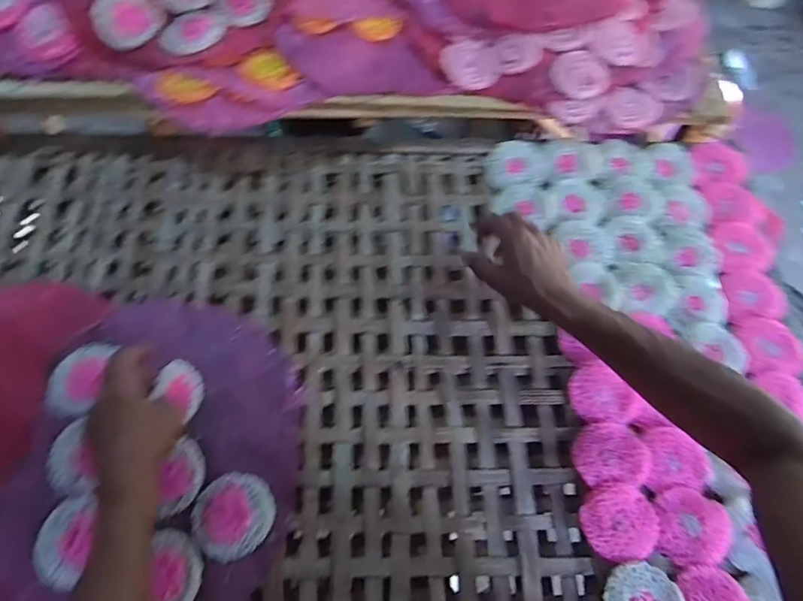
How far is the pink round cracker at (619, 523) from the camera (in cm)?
51.7
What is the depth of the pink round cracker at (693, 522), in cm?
51.7
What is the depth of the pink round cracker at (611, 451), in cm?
54.2
